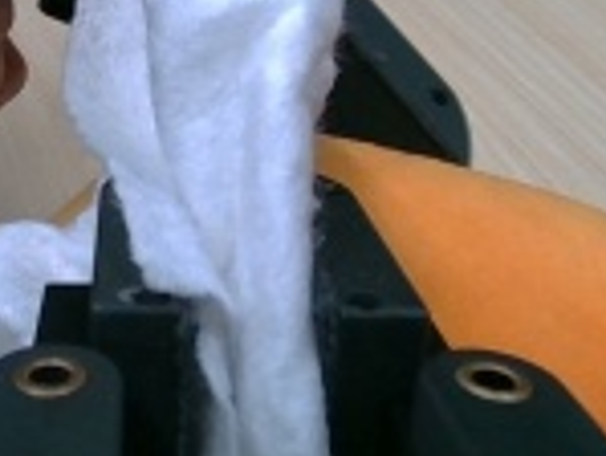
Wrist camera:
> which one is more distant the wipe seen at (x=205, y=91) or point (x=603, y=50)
point (x=603, y=50)
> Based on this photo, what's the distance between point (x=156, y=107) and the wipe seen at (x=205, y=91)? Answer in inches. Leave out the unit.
0.2
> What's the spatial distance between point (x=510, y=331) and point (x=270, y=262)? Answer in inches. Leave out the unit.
1.5
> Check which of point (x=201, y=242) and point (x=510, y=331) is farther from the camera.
point (x=510, y=331)
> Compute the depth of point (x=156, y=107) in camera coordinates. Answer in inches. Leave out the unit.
3.2
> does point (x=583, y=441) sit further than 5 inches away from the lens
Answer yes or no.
no
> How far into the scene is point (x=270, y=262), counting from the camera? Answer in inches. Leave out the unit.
3.1
